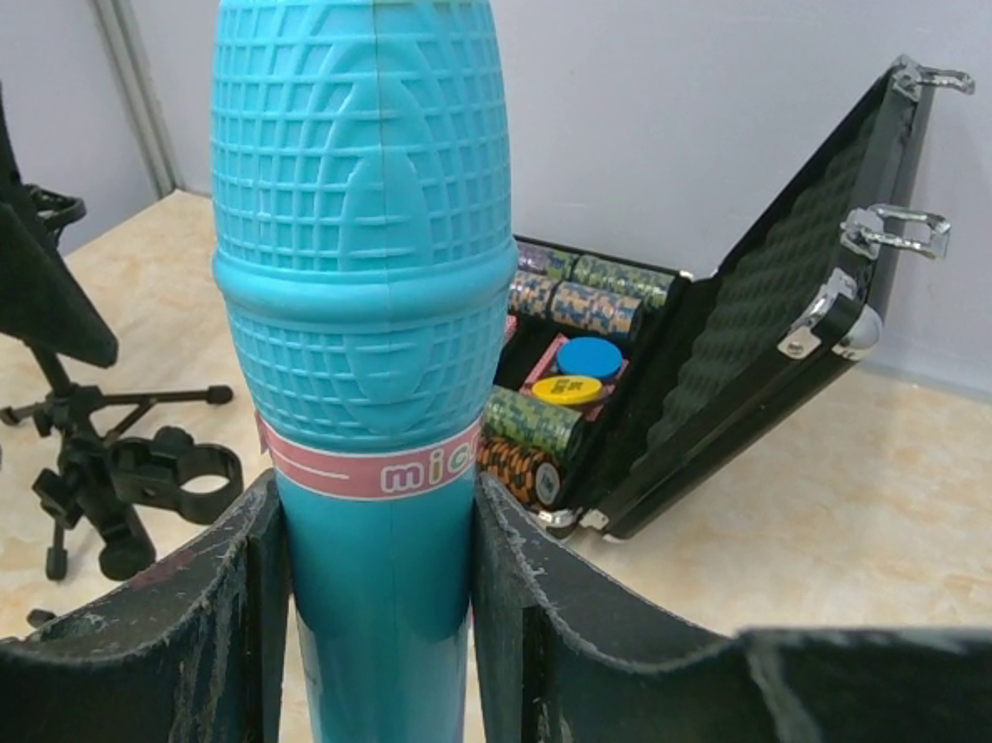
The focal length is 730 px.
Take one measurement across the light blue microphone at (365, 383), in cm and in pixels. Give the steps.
Actual size ≈ 3.7 cm
Edge pixels: (247, 386), (491, 380)
Size in the image = √((491 - 247)² + (386 - 380)²) = 244 px
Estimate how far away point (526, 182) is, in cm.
67.5
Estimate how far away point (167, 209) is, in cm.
88.7
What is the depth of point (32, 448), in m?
0.58
